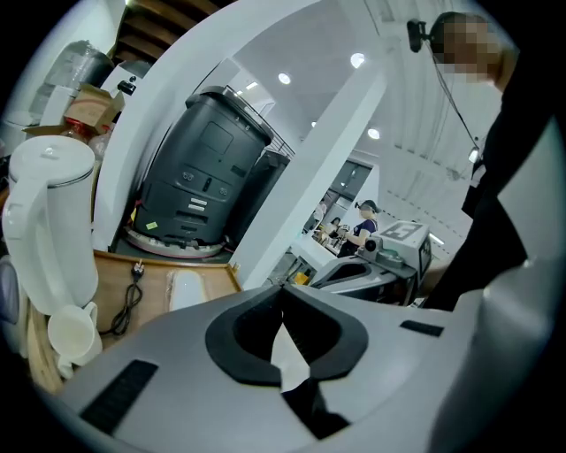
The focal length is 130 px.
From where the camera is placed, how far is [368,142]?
400.8cm

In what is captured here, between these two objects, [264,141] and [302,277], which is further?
[302,277]

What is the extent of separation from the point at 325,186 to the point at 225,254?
980 millimetres

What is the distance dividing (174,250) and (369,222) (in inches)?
70.35

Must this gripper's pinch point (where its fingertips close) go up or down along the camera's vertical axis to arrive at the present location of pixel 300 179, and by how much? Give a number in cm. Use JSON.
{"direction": "up", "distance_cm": 31.0}

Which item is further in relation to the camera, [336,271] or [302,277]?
[302,277]

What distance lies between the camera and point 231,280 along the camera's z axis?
1.394 ft

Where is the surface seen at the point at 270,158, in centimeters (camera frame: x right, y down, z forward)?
(-10.2, -56.8, 111.6)

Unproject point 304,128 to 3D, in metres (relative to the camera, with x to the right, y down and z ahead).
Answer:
(1.045, -4.272, 5.285)

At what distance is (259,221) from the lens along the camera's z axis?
87.5 cm

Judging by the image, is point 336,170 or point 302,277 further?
point 302,277

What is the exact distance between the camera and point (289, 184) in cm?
79.8

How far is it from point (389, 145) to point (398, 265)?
8.925ft

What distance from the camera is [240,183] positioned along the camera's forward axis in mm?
851

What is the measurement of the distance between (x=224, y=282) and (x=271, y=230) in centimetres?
44.3

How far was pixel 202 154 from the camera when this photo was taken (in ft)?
1.94

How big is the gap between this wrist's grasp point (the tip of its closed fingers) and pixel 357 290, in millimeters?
75

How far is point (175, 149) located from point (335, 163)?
89.6cm

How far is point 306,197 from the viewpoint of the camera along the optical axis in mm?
756

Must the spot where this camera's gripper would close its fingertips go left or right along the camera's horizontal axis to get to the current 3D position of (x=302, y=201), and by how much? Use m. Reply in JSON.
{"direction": "right", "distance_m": 0.113}

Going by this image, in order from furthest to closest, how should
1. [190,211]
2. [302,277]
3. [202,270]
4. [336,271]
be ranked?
[302,277] > [190,211] > [202,270] > [336,271]

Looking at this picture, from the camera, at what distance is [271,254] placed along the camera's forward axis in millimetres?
840

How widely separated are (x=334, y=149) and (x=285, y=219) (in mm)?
508

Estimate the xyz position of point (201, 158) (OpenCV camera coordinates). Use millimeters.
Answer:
(-420, -334, 596)

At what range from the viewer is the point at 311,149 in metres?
0.76

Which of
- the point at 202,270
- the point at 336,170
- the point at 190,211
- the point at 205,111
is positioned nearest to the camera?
the point at 202,270

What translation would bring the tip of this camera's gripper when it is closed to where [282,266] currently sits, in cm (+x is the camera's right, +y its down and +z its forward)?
(0.2, 47.0, 141.7)
